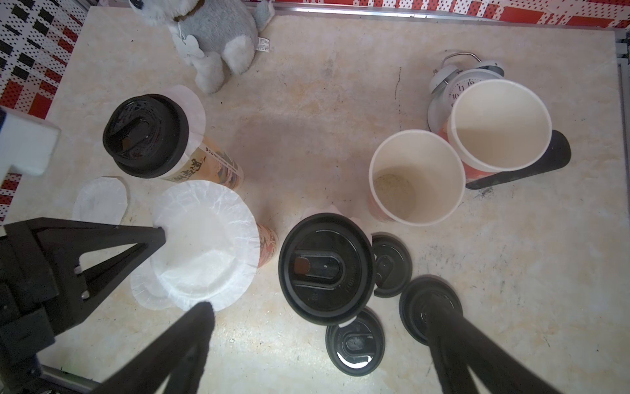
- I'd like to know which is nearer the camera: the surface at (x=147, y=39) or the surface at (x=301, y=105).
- the surface at (x=301, y=105)
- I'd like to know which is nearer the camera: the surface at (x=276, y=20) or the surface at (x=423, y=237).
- the surface at (x=423, y=237)
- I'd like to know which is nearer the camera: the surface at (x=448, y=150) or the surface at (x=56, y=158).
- the surface at (x=448, y=150)
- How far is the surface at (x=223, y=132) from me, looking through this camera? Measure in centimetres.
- 43.7 cm
